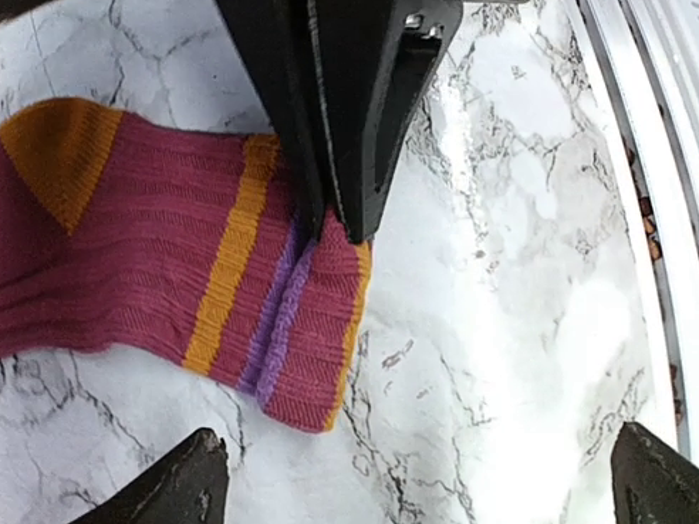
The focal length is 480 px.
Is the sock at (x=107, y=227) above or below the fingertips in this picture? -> The sock at (x=107, y=227) appears above the fingertips in the picture.
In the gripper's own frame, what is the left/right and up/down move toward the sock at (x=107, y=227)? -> Shift it 4 inches left and 1 inch up.
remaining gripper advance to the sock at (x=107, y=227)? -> Around 2 inches to go.
